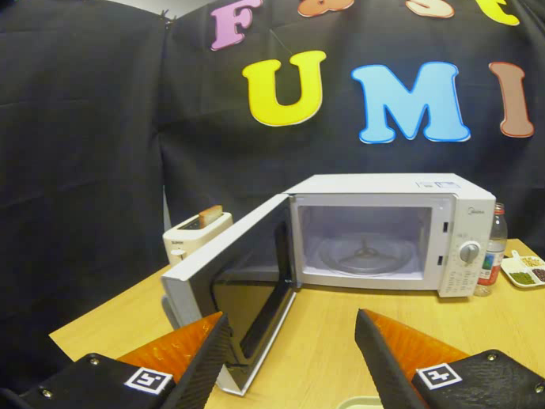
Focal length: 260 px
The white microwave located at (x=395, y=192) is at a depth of 40.1 cm.
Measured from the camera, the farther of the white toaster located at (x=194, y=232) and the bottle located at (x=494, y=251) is the white toaster.
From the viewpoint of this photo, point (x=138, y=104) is 90.3 cm away.
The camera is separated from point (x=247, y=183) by 95.4 cm.
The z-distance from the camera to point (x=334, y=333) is 37.7 cm.
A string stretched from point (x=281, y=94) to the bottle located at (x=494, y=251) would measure 82.8 cm.
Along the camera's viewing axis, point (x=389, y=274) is 47.2 cm out.
